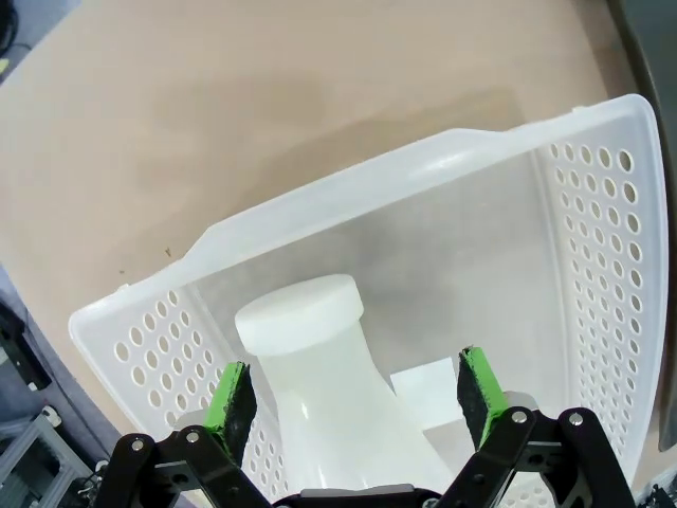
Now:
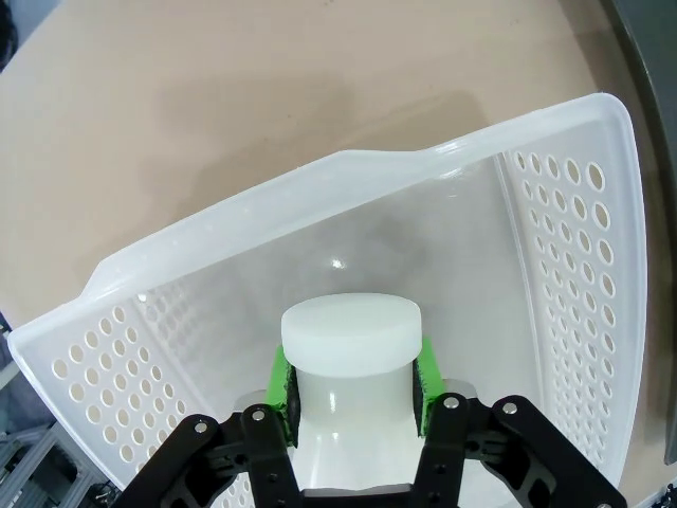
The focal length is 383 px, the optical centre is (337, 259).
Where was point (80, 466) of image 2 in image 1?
[63, 459]
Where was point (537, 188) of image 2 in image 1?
[565, 177]
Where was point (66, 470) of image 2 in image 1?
[48, 463]
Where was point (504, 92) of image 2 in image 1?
[537, 93]
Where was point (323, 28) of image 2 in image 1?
[386, 21]
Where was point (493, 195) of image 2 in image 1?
[525, 182]
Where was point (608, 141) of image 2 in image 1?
[637, 135]
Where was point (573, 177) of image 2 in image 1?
[602, 166]
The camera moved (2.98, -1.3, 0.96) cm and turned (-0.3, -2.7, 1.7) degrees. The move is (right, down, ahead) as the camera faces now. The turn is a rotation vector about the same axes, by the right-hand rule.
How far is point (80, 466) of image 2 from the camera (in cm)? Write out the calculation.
In image 1: (63, 459)
Lens distortion: too large to triangulate
Depth ≈ 154.2 cm
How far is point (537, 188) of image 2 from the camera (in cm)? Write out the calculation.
In image 1: (565, 177)
Lens distortion: too large to triangulate
Depth ≈ 13.2 cm
